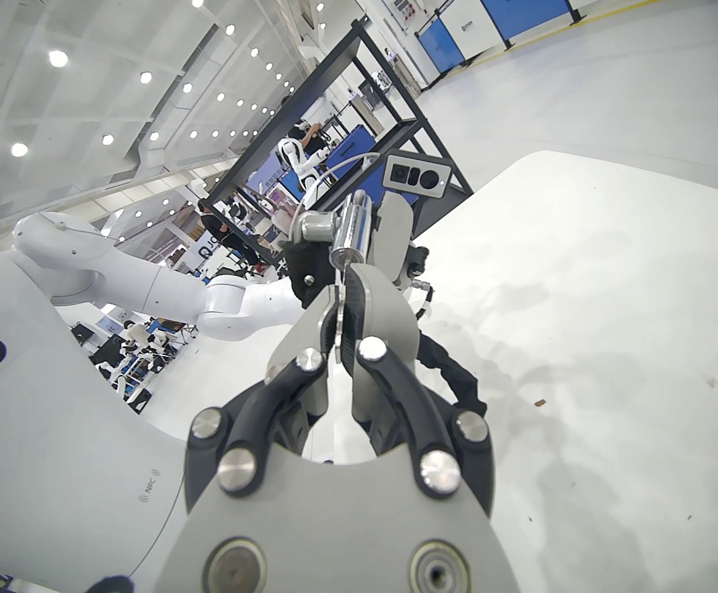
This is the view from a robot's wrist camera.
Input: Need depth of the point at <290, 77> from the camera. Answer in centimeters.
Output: I'd say 609.8cm.
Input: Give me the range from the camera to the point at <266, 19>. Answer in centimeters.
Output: I'd say 489.6cm.
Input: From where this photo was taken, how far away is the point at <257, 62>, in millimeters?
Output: The depth is 5604mm.
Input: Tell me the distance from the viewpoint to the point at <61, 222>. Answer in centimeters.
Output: About 37.8cm from the camera.
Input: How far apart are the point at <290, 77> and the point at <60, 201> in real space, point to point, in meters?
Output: Straight line: 5.219m.
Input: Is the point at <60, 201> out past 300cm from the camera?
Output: Yes
